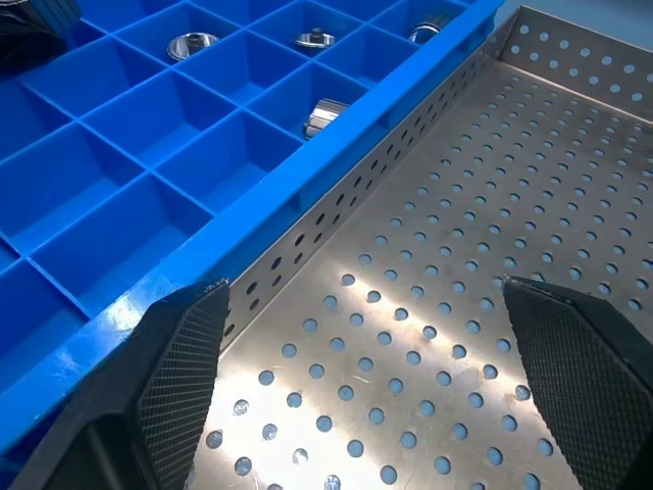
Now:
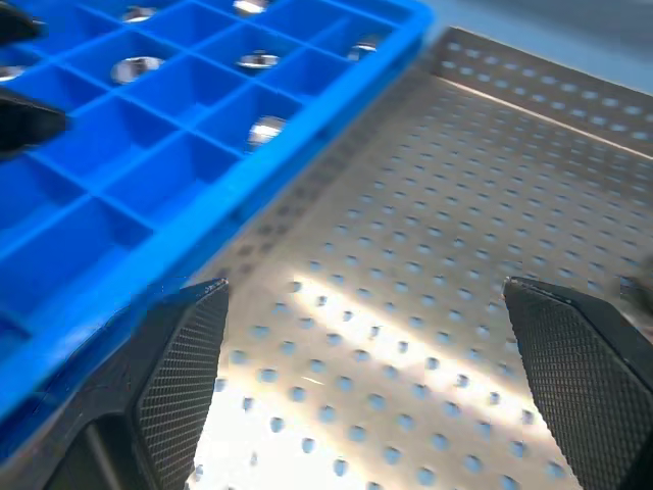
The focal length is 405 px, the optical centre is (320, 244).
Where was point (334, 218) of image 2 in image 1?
[389, 210]
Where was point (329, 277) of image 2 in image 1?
[382, 271]
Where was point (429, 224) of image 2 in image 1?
[489, 220]
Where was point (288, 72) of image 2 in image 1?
[347, 53]
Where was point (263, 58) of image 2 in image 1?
[322, 37]
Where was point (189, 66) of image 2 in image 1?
[245, 44]
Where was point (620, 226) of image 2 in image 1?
out of view
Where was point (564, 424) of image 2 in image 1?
on the gripper
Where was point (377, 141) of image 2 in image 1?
[435, 129]
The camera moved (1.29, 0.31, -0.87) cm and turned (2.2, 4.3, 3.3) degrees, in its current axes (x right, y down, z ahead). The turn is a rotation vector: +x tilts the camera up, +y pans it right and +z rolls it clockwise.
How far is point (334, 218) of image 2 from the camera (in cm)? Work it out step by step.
Match in image 1: (389, 210)
Lens distortion: small
With the camera's turn undone = (389, 210) rotated by (-2.2, -4.3, -3.3) degrees = (356, 223)
Shift in x = 356 - 334 = 22 px
Pixels from centre = 356 - 320 = 36 px
Depth = (focal length × move right - pixels from centre × move ahead) / shift = (405 × 1.29 - 36 × (-0.87)) / 22 = (522.45 - (-31.32)) / 22 = 553.77 / 22 = 25.2 cm
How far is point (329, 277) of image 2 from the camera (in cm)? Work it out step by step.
Match in image 1: (382, 271)
Lens distortion: small
With the camera's turn undone = (382, 271) rotated by (-2.2, -4.3, -3.3) degrees = (353, 284)
Shift in x = 353 - 329 = 24 px
Pixels from centre = 353 - 320 = 33 px
Depth = (focal length × move right - pixels from centre × move ahead) / shift = (405 × 1.29 - 33 × (-0.87)) / 24 = (522.45 - (-28.71)) / 24 = 551.16 / 24 = 23.0 cm
